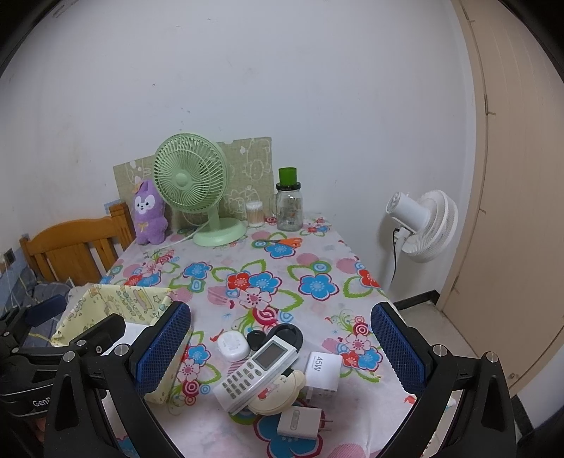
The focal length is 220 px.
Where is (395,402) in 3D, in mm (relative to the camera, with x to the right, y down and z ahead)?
(150, 209, 195)

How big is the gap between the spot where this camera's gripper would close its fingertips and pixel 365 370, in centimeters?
22.5

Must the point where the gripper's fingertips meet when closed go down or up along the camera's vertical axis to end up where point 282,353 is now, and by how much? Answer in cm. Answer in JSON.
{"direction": "down", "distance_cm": 10.4}

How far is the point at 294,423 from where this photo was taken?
177 mm

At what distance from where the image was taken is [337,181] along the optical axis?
0.756m

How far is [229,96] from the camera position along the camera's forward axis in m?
0.570

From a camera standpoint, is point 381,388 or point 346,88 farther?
point 346,88

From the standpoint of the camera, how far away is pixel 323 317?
0.352 m

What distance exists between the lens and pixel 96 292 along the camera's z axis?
290 mm

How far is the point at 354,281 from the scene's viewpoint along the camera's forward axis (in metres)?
0.431

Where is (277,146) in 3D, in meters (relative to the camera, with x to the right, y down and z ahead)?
(-0.009, -0.316, 0.672)

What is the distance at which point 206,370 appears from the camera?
26.7cm

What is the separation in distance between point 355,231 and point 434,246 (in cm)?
34.3

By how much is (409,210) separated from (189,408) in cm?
78.9

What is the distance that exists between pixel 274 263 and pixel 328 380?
0.321 meters

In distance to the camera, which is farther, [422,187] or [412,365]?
[422,187]

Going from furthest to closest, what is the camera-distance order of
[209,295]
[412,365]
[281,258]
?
1. [281,258]
2. [209,295]
3. [412,365]

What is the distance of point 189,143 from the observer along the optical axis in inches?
17.39

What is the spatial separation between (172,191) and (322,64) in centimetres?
63.2

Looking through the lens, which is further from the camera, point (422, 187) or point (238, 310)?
point (422, 187)

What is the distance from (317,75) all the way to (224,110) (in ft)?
1.096

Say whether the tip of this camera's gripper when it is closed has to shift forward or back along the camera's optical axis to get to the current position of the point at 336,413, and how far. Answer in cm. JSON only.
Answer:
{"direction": "forward", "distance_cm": 7.1}

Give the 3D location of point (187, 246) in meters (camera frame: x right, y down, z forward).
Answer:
(-0.281, 0.015, 0.617)

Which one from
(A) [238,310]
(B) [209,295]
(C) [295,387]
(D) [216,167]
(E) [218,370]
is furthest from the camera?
(D) [216,167]

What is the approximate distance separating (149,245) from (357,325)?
666 mm

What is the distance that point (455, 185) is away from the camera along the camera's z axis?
2.679 feet

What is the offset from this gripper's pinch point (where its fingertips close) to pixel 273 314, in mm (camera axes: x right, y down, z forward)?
(-13, 93, 239)
